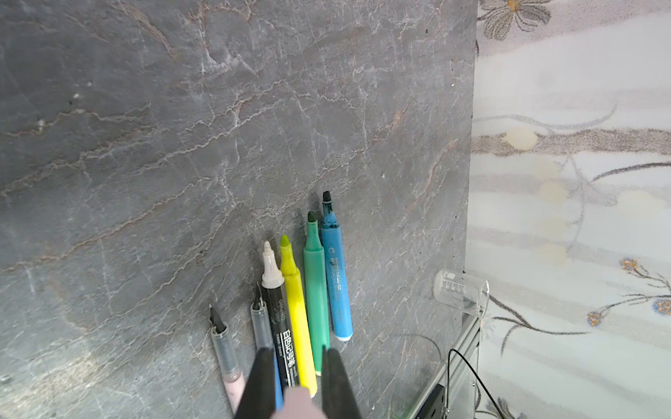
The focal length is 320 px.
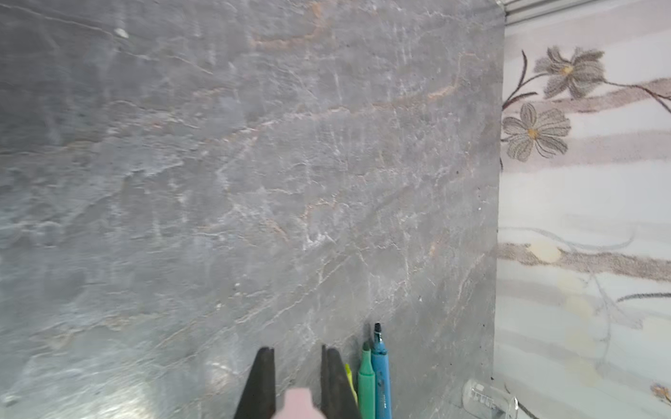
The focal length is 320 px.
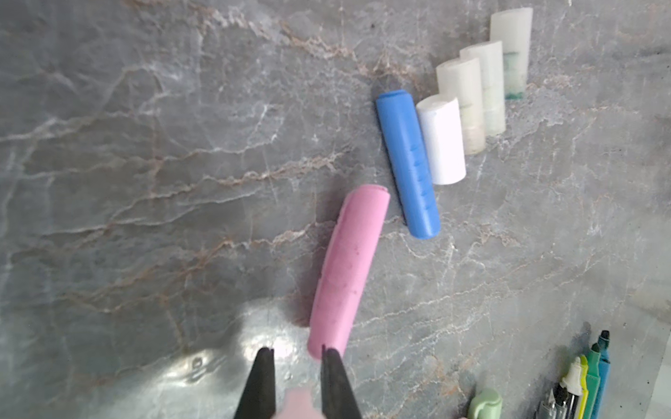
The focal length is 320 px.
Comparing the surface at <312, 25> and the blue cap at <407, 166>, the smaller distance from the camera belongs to the surface at <312, 25>.
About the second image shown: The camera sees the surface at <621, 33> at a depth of 21.3in.
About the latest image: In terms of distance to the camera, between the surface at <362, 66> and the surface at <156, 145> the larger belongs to the surface at <362, 66>.
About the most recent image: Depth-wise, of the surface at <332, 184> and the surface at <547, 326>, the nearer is the surface at <332, 184>.
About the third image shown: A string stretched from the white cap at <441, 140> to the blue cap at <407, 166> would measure 0.7in.
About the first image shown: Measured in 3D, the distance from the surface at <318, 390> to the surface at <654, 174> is 21.4in.
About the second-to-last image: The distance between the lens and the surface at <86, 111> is 5.1in.
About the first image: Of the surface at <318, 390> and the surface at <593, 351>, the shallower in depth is the surface at <318, 390>.
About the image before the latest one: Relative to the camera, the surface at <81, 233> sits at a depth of 5.2in.
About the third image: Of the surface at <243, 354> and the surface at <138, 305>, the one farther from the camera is the surface at <243, 354>.
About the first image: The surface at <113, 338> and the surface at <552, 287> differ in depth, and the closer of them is the surface at <113, 338>.
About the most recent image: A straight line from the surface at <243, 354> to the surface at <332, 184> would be 2.4in long.
